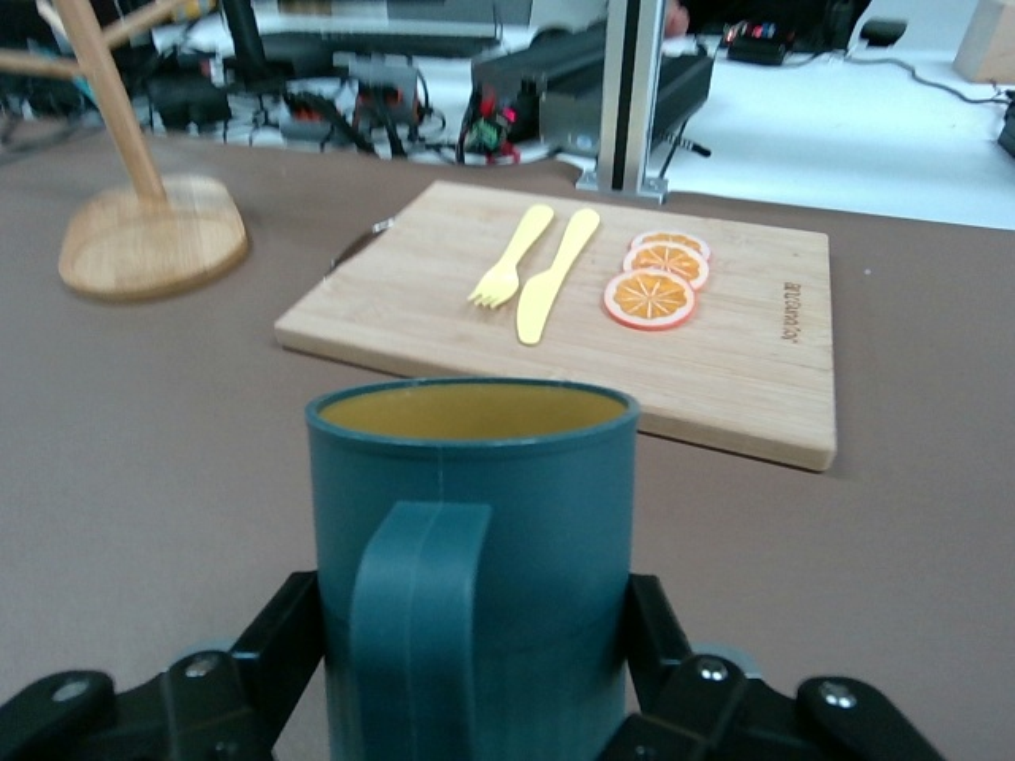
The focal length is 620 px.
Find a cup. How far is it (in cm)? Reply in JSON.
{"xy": [473, 498], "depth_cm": 11.3}
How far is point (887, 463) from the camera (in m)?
0.31
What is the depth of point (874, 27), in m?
1.04
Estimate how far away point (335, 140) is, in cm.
69.8
